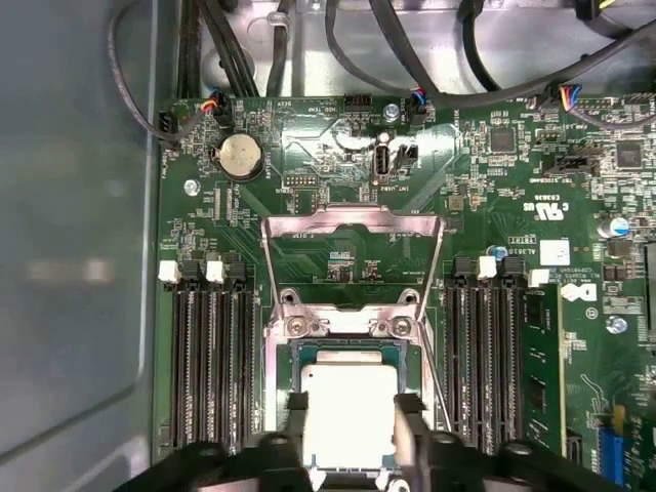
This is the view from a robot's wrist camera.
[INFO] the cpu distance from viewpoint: 175 mm
